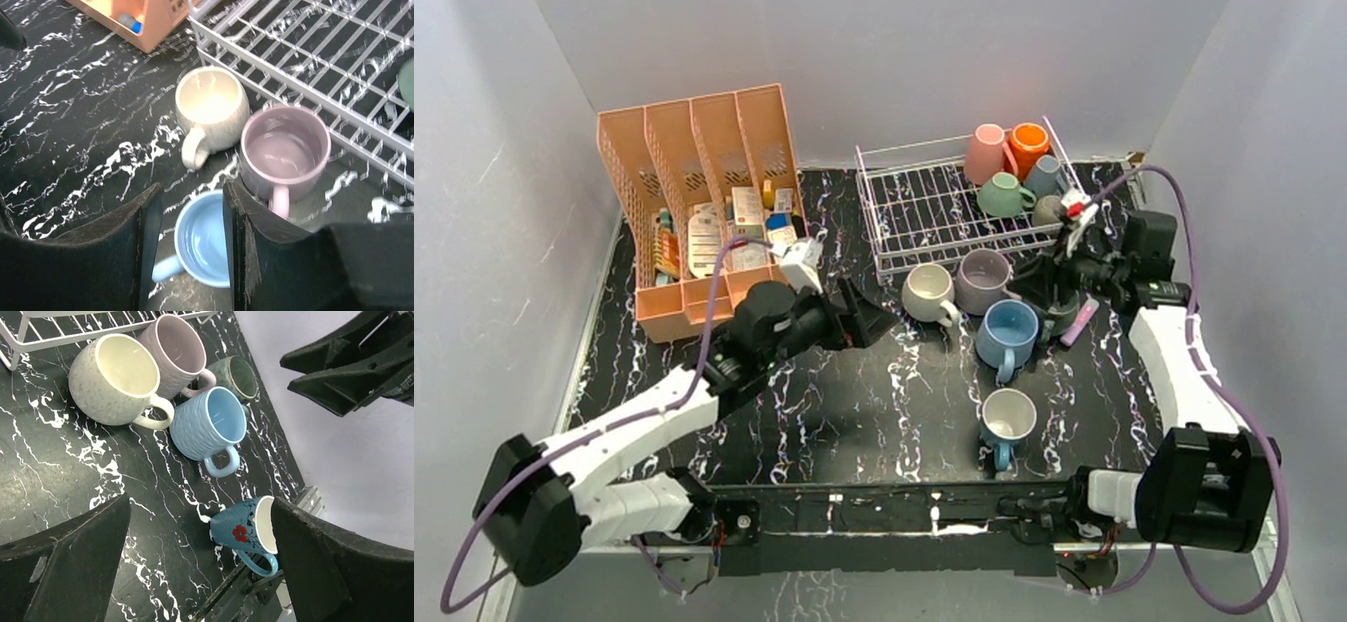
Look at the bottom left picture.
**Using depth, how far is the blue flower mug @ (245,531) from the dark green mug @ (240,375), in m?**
~0.270m

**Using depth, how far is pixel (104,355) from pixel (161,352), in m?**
~0.074m

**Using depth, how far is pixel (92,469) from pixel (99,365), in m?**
~0.124m

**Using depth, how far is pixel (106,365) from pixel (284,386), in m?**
~0.498m

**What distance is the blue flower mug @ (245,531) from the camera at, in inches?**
~13.8in

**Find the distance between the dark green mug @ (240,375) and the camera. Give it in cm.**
~44.9cm

